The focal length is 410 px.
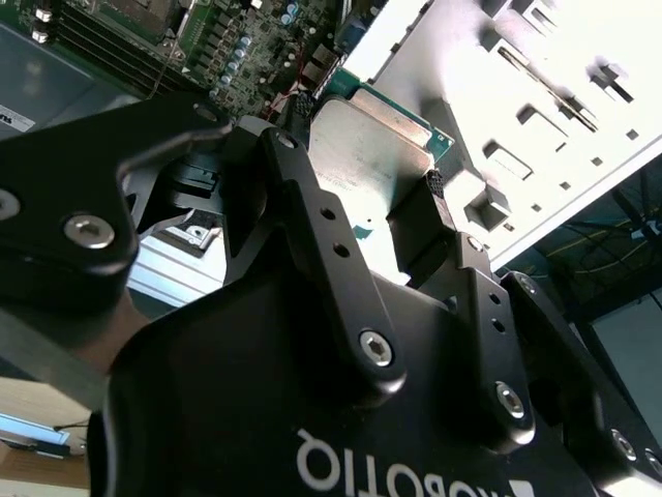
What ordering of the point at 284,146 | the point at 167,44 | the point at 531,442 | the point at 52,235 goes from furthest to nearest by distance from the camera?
the point at 167,44
the point at 284,146
the point at 531,442
the point at 52,235

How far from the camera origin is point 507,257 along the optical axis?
547mm

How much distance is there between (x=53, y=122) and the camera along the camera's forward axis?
1.066 feet

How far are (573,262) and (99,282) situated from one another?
187.6cm

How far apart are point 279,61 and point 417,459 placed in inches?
14.63

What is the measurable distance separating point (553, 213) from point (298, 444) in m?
0.528

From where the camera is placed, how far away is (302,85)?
0.363m

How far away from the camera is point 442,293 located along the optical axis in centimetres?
11.5

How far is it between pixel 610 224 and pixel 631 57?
1.350 meters

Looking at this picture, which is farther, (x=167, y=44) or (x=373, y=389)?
(x=167, y=44)

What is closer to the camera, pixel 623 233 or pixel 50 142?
pixel 50 142

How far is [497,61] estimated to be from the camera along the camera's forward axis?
1.231ft

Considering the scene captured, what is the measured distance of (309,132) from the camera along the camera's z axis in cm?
13.6

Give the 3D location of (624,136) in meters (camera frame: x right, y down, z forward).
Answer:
(0.312, -0.117, 0.428)

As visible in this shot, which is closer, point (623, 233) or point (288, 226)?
point (288, 226)

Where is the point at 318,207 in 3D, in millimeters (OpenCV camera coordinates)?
(-2, -9, 94)

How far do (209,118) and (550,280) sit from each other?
1846mm

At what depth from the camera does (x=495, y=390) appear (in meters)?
0.078

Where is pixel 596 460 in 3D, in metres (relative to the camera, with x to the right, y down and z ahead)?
(0.060, 0.047, 0.090)

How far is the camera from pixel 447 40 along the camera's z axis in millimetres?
364

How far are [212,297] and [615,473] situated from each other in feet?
0.304

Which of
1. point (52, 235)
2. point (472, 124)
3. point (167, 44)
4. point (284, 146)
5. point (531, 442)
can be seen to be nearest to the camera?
point (52, 235)

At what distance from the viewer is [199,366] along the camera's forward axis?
62 millimetres
